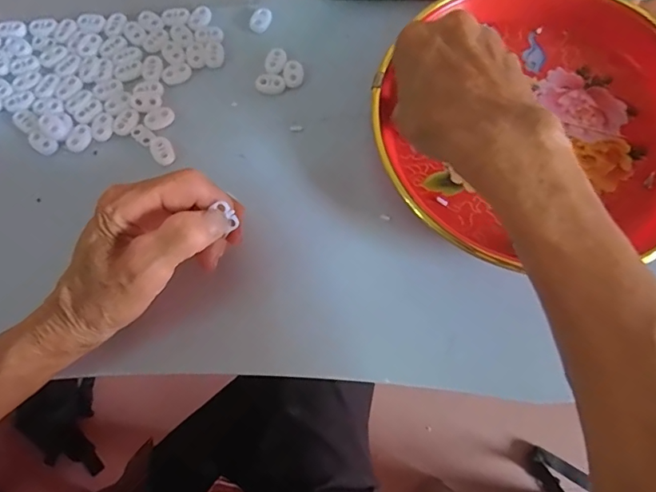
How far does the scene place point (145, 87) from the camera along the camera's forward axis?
1.162 feet

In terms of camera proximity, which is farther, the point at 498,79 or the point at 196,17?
the point at 196,17

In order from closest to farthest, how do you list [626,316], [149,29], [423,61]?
[626,316] < [423,61] < [149,29]

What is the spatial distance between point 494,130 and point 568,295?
0.081 m

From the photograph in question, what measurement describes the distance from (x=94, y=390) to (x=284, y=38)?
2.843ft

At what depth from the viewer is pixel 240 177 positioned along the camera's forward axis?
13.48 inches

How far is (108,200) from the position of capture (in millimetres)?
251

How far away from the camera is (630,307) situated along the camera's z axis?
7.68 inches

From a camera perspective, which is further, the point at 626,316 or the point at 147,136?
the point at 147,136

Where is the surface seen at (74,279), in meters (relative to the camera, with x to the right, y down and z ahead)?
(-0.134, 0.017, 0.248)

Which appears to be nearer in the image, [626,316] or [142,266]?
[626,316]

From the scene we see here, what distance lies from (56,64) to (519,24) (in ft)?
1.171

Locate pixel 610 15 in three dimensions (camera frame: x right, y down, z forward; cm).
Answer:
(20.4, -16.7, 35.7)

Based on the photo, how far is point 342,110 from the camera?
1.173 feet

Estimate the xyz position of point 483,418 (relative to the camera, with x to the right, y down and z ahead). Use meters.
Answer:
(0.294, 0.329, 0.943)

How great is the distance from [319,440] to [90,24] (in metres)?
0.392

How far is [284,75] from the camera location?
36.0cm

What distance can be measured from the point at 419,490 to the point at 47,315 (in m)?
0.866

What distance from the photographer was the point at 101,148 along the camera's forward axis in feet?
1.129

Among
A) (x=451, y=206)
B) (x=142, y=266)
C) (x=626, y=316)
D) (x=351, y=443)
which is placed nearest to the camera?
(x=626, y=316)

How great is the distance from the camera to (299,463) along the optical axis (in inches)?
16.52

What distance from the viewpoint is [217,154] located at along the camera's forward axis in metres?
0.341

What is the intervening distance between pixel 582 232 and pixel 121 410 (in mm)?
1006
